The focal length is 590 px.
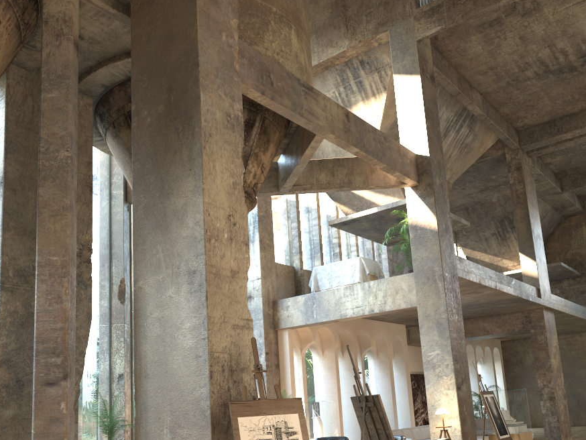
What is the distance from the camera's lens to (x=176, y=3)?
6.53 meters

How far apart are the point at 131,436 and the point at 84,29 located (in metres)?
7.12

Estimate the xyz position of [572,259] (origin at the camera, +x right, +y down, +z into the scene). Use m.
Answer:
(11.99, 1.73, 25.38)

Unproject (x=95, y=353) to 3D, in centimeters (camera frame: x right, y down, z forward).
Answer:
(-1479, 997, 4308)

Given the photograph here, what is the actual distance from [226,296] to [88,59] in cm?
484

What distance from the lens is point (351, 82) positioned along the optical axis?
574 inches

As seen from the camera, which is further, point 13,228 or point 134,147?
point 13,228

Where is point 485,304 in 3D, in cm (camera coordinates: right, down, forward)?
(515, 225, 1565)

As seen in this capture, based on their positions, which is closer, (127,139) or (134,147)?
(134,147)

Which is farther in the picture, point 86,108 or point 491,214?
point 491,214

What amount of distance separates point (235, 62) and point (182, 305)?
274 centimetres

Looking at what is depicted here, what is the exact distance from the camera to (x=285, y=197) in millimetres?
53865

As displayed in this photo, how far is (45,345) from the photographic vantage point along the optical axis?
5629 millimetres

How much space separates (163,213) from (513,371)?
2370 cm

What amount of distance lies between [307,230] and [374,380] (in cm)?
1609

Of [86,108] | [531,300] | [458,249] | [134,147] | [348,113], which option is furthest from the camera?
[458,249]

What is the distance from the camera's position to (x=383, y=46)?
1390 centimetres

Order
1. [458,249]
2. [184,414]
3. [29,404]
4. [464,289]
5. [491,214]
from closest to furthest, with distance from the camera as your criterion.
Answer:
1. [184,414]
2. [29,404]
3. [464,289]
4. [491,214]
5. [458,249]

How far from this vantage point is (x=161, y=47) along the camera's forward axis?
655cm

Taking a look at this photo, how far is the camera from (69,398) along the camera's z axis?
219 inches

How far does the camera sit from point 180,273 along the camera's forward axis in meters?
5.64

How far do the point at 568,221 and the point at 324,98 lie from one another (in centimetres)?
1987

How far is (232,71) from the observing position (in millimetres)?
6503
